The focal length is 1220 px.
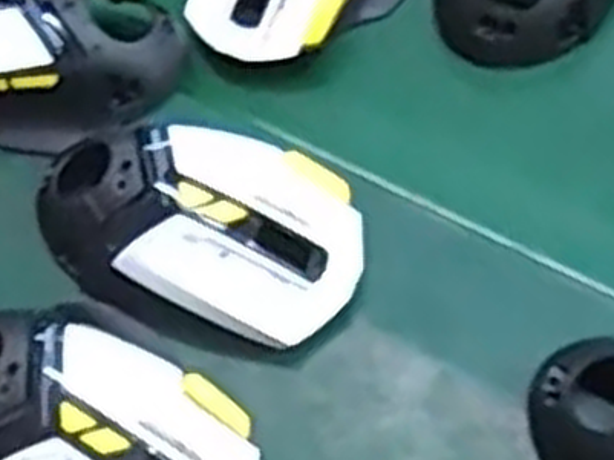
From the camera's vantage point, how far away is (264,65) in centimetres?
46.5

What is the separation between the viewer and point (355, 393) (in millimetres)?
408

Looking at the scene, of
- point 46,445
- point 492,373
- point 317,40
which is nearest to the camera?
point 46,445

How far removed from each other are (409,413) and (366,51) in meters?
0.153

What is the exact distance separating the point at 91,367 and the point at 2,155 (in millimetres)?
119

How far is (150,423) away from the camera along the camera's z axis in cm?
37.6

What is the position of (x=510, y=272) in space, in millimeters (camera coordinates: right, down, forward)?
(72, 15, 433)

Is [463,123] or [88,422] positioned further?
[463,123]

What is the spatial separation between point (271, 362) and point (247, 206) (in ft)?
0.178

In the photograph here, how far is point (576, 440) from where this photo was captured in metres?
0.384

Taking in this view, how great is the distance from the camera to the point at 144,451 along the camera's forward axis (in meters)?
0.373

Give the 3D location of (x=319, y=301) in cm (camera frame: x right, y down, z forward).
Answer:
(0.4, 2.4, 40.6)

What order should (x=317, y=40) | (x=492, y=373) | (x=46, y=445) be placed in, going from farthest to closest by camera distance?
(x=317, y=40), (x=492, y=373), (x=46, y=445)

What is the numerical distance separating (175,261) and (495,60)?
160mm

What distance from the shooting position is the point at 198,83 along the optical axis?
0.467 m

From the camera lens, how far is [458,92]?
18.99 inches

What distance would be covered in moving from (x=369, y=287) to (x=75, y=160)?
114 mm

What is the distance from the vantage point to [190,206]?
0.404m

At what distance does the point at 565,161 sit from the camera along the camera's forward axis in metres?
0.477

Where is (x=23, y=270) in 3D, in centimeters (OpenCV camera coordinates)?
(-11.2, 1.6, 47.6)

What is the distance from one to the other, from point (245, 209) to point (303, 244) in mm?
23

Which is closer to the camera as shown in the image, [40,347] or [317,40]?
[40,347]
